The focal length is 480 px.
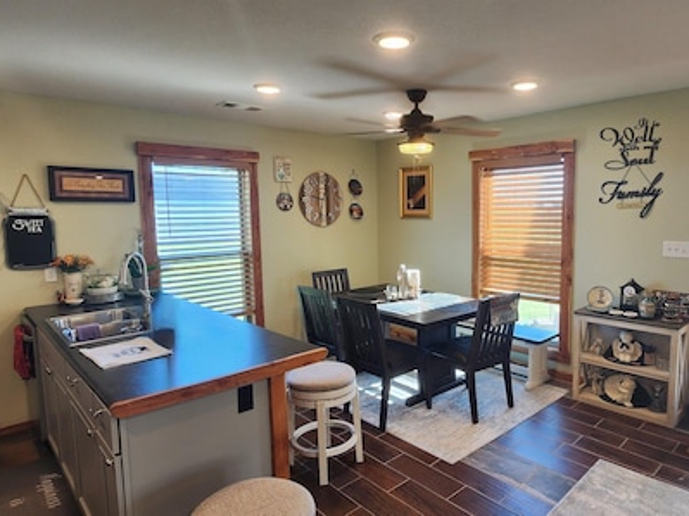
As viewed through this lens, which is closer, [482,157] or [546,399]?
[546,399]

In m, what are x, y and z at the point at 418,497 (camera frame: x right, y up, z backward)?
(0.41, -1.29, -2.54)

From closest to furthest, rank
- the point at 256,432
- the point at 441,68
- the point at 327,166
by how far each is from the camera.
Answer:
the point at 256,432 < the point at 441,68 < the point at 327,166

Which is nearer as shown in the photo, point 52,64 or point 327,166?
point 52,64

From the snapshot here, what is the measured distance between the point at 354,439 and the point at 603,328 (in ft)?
7.31

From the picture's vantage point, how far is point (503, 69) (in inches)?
107

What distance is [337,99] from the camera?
11.4 ft

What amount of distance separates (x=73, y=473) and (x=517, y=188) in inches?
149

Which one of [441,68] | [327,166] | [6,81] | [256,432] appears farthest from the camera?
[327,166]

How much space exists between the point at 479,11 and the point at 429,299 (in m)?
2.54

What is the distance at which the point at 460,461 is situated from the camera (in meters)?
2.85

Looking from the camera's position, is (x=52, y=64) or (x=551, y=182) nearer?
(x=52, y=64)

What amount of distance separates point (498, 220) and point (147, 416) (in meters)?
3.52

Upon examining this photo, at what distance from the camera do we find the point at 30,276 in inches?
141

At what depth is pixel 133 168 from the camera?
396 centimetres

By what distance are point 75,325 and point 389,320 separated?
2.02 metres

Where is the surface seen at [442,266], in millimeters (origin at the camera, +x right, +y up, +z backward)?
(1049, -91, -4930)

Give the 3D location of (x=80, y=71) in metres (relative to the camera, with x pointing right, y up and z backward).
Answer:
(-1.49, 1.07, -2.92)

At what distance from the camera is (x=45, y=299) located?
3660mm

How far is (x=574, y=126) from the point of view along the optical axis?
374 cm

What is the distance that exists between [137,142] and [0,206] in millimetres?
993

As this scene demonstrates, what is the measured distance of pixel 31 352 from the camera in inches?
131

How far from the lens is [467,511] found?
2399 millimetres
